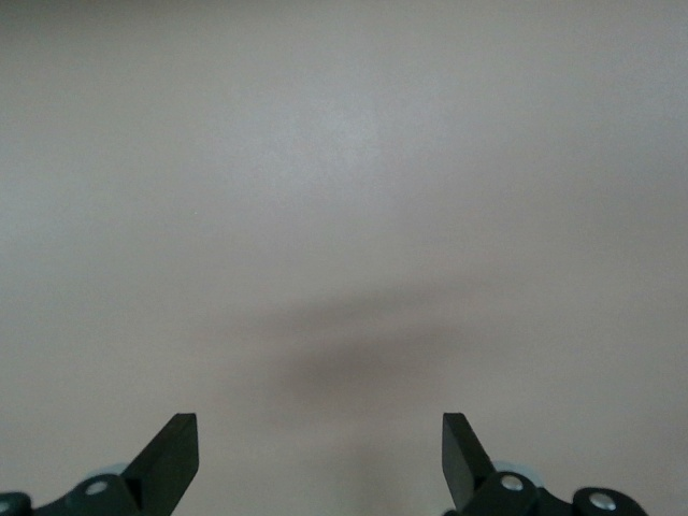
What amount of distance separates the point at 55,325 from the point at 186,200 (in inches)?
10.81

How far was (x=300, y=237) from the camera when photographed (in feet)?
1.912

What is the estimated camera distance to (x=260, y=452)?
63.4cm

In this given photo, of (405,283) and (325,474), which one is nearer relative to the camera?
(405,283)

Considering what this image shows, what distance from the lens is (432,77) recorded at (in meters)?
0.550

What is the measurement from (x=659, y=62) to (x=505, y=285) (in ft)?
1.151

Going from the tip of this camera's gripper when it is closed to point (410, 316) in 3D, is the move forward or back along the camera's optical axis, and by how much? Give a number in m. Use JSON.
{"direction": "forward", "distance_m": 0.434}

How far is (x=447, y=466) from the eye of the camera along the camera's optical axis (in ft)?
0.463

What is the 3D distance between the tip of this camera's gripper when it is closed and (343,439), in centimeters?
50.7

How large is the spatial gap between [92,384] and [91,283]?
0.510 feet

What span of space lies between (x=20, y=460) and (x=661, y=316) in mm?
984

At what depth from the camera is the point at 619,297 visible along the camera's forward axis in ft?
1.934

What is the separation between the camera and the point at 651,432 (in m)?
0.619

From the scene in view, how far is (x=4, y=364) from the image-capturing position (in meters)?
0.619

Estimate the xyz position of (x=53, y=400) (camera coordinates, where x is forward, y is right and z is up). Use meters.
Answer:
(0.626, -0.446, -0.209)

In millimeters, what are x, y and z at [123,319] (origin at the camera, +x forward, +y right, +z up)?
(606, -328, -84)

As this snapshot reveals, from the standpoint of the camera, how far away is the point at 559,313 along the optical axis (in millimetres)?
594

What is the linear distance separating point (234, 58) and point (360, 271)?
33.2cm

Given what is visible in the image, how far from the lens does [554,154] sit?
562mm

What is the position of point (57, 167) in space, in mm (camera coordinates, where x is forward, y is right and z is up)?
(574, -403, 133)

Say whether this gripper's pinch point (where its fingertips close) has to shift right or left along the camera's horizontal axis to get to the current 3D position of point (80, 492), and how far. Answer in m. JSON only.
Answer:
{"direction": "left", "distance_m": 0.055}

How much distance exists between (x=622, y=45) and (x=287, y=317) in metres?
0.579

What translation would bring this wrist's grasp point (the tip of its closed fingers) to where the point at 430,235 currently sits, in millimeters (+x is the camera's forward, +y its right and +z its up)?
(416, 126, 99)

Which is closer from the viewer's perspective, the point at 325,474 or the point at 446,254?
the point at 446,254

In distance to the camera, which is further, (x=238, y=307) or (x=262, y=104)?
(x=238, y=307)
